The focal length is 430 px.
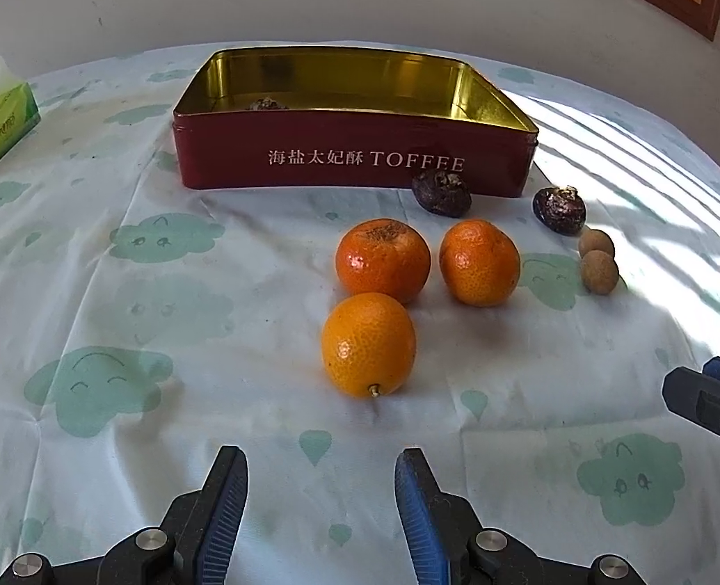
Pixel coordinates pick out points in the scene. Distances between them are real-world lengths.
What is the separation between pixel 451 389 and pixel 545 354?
0.180 ft

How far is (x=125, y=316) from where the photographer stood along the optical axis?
0.17m

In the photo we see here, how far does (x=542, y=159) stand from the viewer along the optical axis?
13.39 inches

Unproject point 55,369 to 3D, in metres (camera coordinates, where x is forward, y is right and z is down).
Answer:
(0.150, -0.132, 0.030)

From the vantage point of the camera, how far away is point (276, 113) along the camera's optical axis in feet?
0.74

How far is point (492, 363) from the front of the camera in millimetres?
179

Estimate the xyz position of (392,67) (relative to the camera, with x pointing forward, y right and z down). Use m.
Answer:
(0.372, 0.035, -0.218)

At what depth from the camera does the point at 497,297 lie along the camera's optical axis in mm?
187

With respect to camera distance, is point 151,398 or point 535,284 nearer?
point 151,398

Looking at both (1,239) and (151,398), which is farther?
(1,239)

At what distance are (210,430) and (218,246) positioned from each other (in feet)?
0.34

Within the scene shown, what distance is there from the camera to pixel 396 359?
14.8 centimetres

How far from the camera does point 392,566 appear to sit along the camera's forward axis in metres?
0.12

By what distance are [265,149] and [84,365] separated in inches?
6.17

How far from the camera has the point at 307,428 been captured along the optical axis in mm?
148

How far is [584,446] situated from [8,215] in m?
0.37

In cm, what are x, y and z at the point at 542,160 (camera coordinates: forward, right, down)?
(33.8, 16.0, -11.8)

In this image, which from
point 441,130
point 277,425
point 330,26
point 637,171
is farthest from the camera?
point 330,26

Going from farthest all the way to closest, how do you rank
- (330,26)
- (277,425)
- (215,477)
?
(330,26) → (277,425) → (215,477)

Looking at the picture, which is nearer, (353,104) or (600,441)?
(600,441)

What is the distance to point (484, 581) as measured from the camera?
0.06 m

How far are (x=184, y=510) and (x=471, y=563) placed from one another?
0.06 m

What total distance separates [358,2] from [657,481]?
2.432ft
